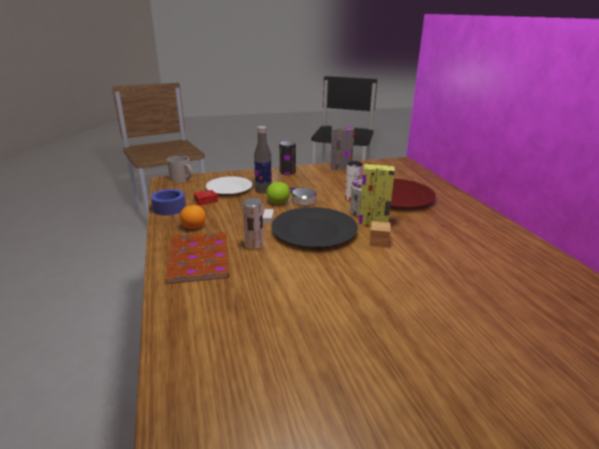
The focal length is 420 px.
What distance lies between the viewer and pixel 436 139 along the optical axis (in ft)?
5.53

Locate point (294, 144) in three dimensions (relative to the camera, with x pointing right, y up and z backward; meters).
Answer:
(-0.018, 0.310, -1.636)

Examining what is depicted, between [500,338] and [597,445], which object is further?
[500,338]

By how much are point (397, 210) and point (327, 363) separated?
2.402 ft

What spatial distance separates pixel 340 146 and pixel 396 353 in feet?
3.46

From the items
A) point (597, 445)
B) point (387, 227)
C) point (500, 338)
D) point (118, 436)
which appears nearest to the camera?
point (597, 445)

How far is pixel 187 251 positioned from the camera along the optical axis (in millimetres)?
1114

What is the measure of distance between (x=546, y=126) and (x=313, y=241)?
0.73 metres

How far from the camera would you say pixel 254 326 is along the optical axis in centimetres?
87.6

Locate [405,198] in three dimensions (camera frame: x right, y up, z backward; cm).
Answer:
(37.4, 9.3, -147.5)

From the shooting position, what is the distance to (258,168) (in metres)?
1.47

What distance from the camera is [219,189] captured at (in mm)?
1527

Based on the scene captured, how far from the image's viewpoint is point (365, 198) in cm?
124.1

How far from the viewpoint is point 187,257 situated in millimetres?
1087

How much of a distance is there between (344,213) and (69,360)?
1.31 metres

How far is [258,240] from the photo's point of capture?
1.14 metres

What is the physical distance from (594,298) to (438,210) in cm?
53.3

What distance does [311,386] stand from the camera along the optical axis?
73.7cm

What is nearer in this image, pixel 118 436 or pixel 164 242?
pixel 164 242

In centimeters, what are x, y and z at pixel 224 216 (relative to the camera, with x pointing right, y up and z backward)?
(-23.7, 2.7, -134.0)

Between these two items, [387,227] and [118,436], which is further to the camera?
[118,436]

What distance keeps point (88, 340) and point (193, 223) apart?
1024 mm

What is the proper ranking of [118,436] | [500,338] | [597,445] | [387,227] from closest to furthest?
[597,445] → [500,338] → [387,227] → [118,436]
